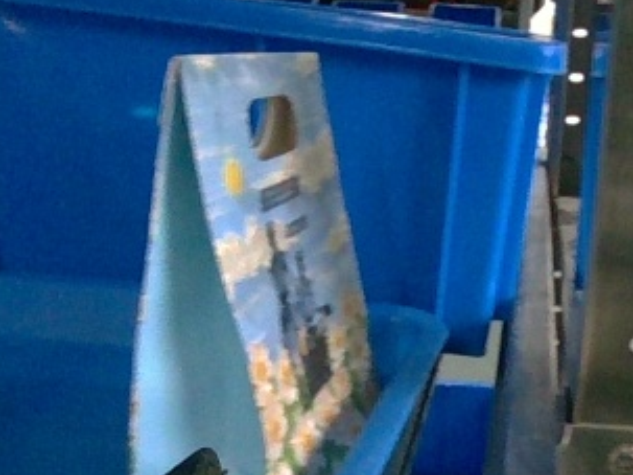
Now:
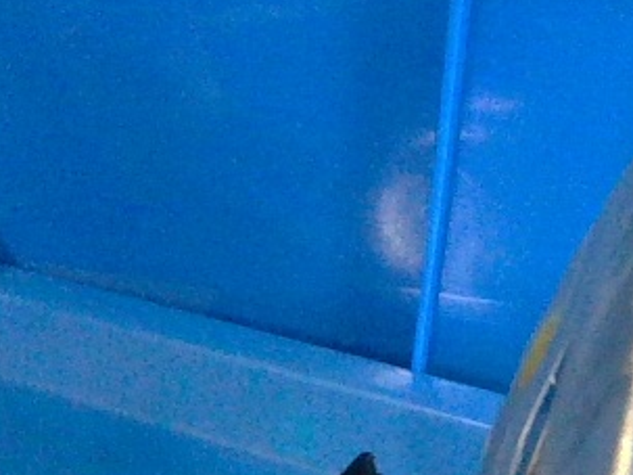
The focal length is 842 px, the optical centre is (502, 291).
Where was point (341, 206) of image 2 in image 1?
hidden
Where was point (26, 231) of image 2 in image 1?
[18, 243]
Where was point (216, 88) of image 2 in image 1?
[141, 136]
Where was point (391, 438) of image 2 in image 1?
hidden
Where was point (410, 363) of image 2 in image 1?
hidden
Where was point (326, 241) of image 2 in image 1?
hidden
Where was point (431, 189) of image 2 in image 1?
hidden
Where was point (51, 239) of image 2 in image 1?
[34, 246]
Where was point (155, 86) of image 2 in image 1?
[108, 139]
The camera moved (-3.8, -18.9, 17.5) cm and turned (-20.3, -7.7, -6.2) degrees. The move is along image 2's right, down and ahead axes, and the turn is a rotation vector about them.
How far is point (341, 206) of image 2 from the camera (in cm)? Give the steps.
In image 1: hidden, so can't triangulate
Depth by eye ≈ 22.5 cm
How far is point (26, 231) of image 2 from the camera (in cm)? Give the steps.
In image 1: (18, 243)
Lens distortion: small
Corrected for the turn = (18, 243) rotated by (20.3, 7.7, 6.2) degrees = (146, -111)
Disparity in y = -111 - 231 = -342 px
Pixels from centre = -111 - 291 = -402 px
Depth = (focal length · move down - pixels from centre · move ahead) / disparity = (842 · (-18.9) - (-402) · 17.5) / (-342) = (-15913.8 - (-7035)) / (-342) = -8878.8 / (-342) = 26.0 cm
